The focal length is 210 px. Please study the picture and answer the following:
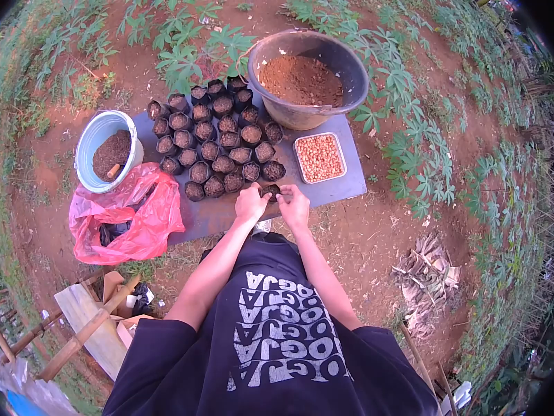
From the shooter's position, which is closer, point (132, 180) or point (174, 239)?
point (132, 180)

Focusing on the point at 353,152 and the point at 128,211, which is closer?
the point at 128,211

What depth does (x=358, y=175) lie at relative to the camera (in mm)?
719

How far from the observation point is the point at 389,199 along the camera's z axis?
156.7cm

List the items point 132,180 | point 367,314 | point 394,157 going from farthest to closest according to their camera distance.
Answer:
1. point 367,314
2. point 394,157
3. point 132,180

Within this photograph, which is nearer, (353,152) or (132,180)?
(132,180)

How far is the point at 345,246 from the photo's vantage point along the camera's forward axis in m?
1.563

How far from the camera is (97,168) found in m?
0.524

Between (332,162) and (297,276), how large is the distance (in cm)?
40.2

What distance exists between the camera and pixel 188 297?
323 mm

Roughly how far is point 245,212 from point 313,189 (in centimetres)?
28.0

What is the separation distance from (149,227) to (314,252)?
510 mm

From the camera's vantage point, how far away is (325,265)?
1.538 ft

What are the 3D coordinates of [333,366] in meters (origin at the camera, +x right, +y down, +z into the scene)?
(0.074, 0.197, 0.204)

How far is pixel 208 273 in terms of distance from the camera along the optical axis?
0.373 meters

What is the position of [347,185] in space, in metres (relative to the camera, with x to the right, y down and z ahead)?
(0.246, -0.080, 0.718)

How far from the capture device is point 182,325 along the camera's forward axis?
0.257 meters

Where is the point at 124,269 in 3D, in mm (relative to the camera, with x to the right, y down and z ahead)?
(-1175, 476, 1291)

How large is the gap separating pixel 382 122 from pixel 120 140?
1.804 meters

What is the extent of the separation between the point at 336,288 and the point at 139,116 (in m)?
1.753

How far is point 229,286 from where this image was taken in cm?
34.4

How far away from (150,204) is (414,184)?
1897 mm

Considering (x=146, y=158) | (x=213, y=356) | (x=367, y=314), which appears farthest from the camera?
(x=367, y=314)
